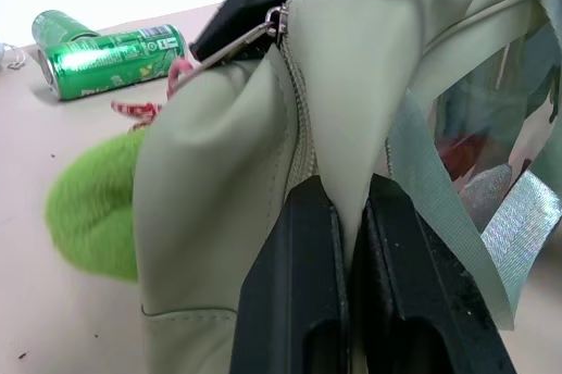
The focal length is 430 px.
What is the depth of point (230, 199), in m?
0.11
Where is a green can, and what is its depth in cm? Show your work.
Pixel: (85, 66)
Edge pixels: (45, 76), (183, 43)
Apparent span = √((183 − 45)² + (76 − 43)²) = 142 px
True span ≈ 14.2 cm
Depth = focal length × true span / apparent span = 430 × 14.2 / 142 = 43.0 cm
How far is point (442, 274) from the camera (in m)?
0.06
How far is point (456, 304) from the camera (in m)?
0.06
